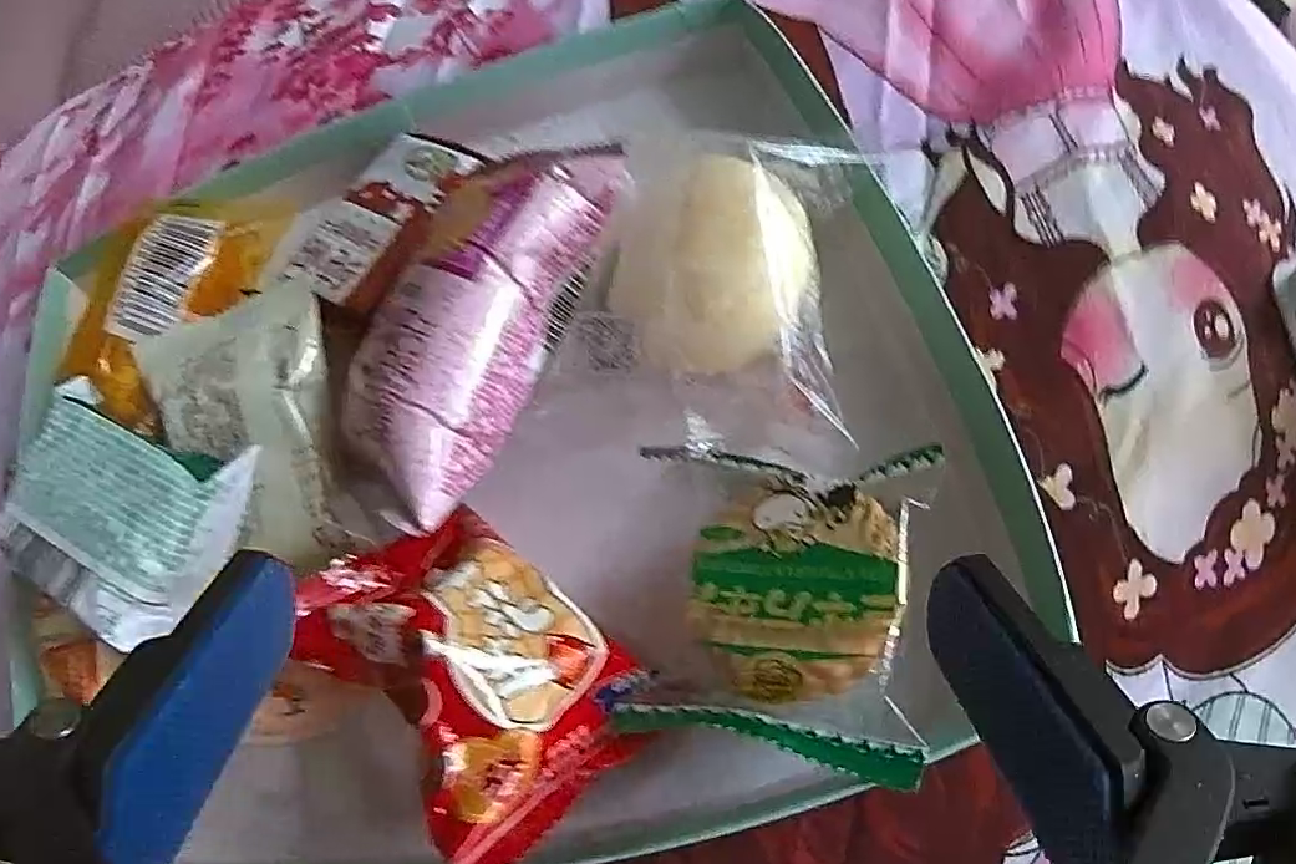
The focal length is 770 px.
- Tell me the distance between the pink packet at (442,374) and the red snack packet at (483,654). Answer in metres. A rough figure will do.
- Approximately 0.06 metres.
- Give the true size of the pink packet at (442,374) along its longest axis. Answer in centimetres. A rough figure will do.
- I'd say 9 centimetres.
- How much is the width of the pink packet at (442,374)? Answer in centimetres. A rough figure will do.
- Approximately 4 centimetres.
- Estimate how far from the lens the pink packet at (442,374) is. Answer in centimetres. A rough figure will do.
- Depth: 17 centimetres.
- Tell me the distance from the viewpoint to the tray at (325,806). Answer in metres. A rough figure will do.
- Its depth is about 0.17 metres.
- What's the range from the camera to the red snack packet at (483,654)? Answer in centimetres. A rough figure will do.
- Somewhere near 14 centimetres.
